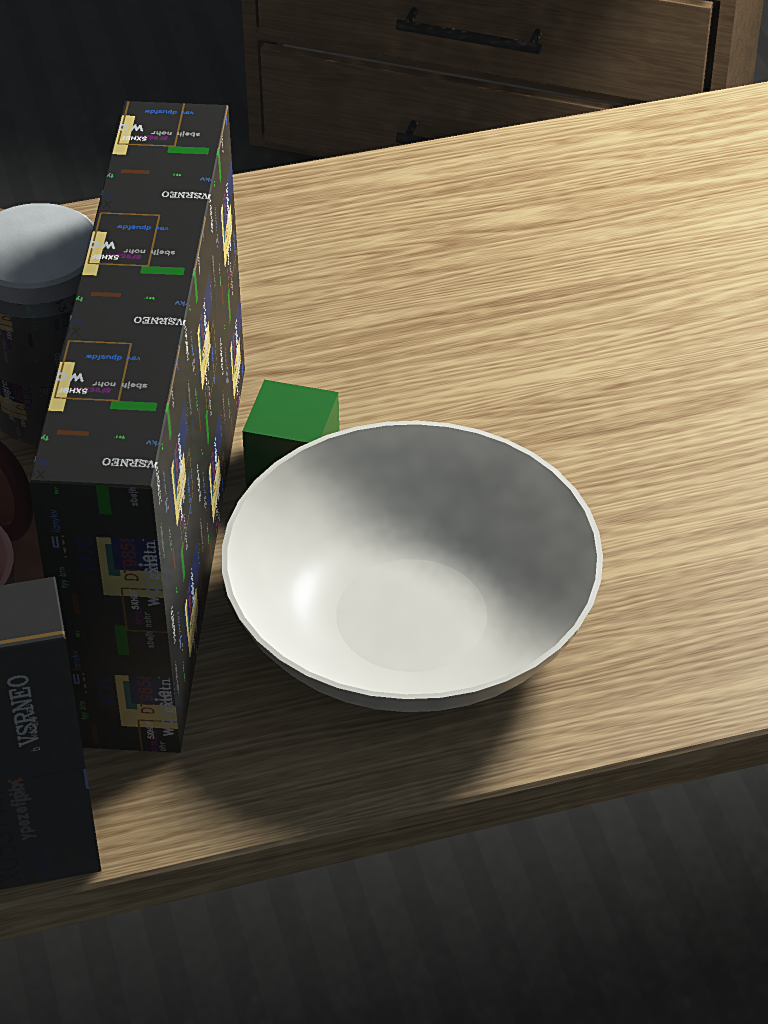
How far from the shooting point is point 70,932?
190.6 cm

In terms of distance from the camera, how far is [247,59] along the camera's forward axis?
100.92 inches

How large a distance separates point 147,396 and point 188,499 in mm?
93

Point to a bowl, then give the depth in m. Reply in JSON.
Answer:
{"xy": [412, 564], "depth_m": 1.258}

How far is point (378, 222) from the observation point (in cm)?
147.0

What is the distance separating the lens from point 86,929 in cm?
190.8

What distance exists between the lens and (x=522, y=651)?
120.4 cm

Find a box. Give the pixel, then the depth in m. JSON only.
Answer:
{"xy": [144, 425], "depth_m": 1.065}

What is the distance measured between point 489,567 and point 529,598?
34 mm

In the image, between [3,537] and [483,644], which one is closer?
[3,537]

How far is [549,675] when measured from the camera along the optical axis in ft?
3.965

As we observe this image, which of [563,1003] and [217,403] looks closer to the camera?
[217,403]

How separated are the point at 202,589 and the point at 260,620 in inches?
1.75

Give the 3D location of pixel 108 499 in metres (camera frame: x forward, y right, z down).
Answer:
(1.045, -0.124, -0.006)

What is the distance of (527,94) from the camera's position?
8.106ft

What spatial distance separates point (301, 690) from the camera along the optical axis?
120.2 centimetres

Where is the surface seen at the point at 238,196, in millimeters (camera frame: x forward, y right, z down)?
(1489, -93, -202)

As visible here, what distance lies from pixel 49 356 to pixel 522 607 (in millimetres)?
293

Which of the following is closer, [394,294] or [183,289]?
[183,289]
